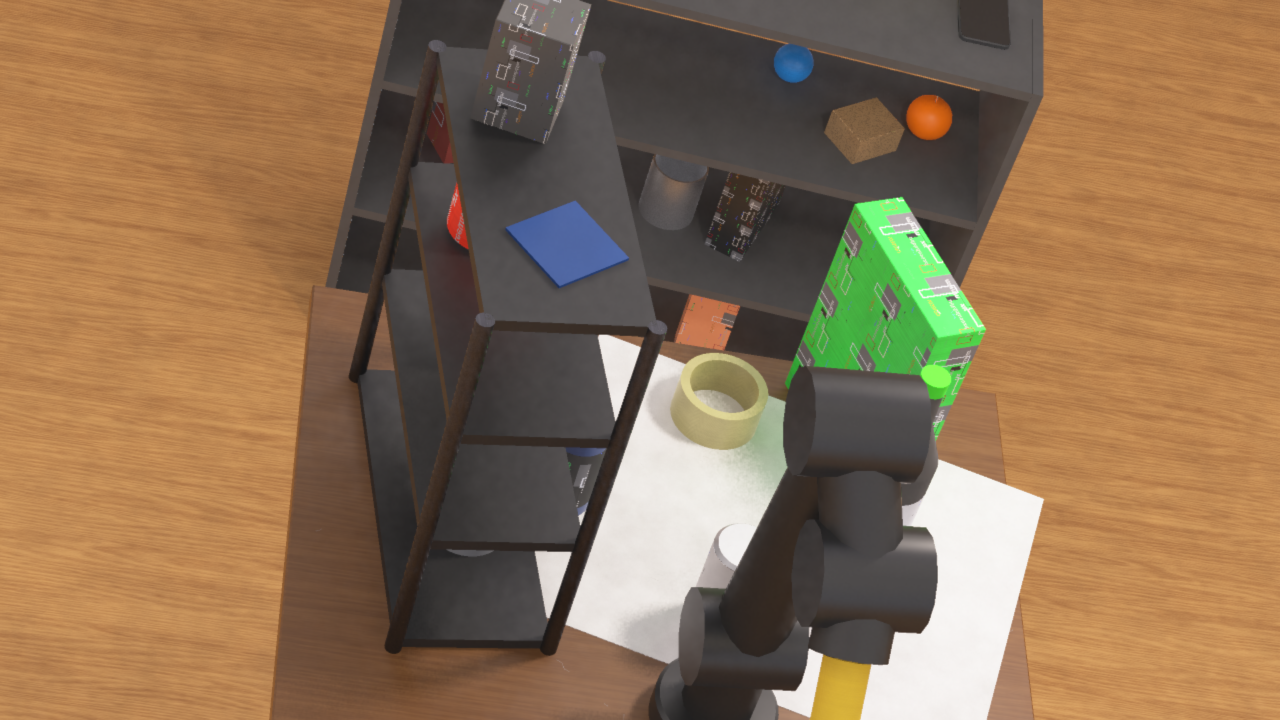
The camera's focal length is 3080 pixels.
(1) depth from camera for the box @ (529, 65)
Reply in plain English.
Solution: Its depth is about 2.78 meters.
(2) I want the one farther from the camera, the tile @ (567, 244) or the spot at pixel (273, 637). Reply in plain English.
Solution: It's the spot at pixel (273, 637).
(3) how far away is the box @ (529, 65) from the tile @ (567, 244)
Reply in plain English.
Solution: 0.17 meters
